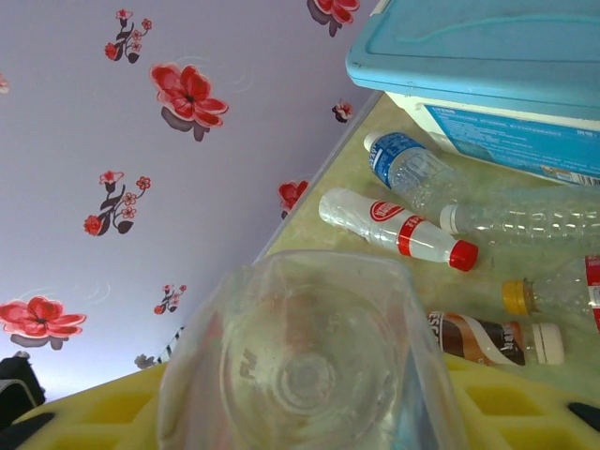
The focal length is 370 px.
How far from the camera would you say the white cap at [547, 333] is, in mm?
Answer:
around 291 millimeters
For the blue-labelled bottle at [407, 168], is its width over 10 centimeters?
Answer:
nope
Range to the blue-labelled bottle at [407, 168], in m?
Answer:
around 0.426 meters
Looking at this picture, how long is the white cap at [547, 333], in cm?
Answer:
around 3.2 centimeters
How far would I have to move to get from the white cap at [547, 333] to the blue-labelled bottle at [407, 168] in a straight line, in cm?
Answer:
around 21.7 centimeters
